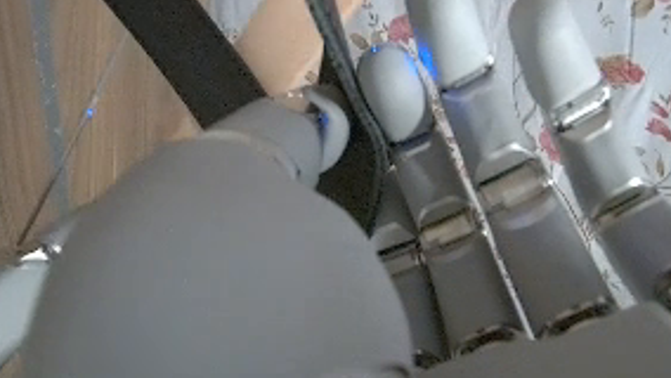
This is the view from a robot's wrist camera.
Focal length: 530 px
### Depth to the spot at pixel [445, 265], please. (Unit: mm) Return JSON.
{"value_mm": 112}

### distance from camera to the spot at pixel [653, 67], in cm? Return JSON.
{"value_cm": 53}

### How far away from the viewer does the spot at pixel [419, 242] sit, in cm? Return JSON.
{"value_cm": 12}

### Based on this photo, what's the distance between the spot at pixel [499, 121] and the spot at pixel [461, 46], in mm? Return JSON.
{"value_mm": 19}

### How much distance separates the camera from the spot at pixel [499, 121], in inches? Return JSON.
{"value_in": 5}

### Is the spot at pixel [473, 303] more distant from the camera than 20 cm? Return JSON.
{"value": false}

